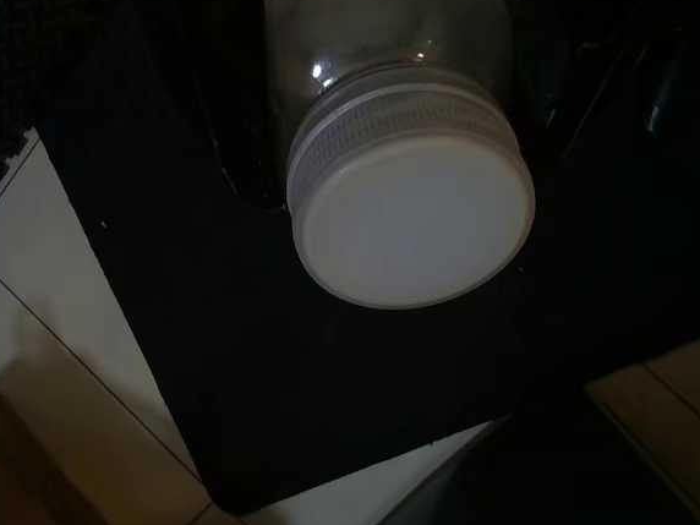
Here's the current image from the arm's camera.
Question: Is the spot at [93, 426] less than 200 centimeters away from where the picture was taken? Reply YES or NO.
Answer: YES

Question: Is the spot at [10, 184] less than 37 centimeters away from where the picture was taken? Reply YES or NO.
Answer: NO

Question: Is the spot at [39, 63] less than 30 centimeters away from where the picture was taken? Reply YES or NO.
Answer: NO

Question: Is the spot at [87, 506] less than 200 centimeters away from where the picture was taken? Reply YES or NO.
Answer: YES

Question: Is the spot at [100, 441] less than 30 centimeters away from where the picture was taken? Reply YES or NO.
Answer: NO

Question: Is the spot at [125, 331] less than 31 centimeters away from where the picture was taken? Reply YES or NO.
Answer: NO

